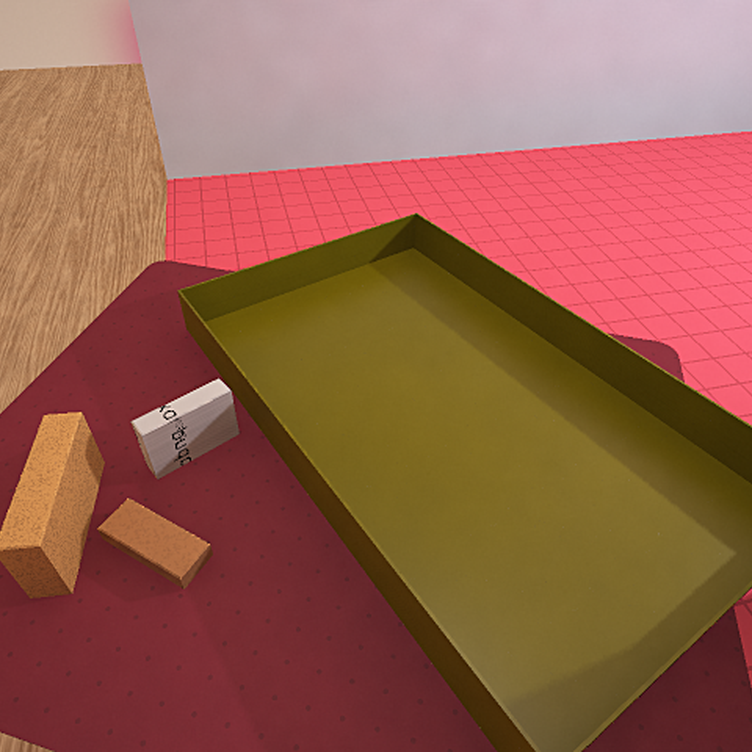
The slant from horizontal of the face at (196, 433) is 90°.
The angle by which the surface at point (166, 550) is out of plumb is 90°.
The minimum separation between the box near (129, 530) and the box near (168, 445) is 0.8 in.
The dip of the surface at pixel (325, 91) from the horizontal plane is 90°.
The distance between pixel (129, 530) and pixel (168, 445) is 2.0 in.
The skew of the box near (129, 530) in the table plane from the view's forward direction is 64°.
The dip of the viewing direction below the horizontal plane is 43°.
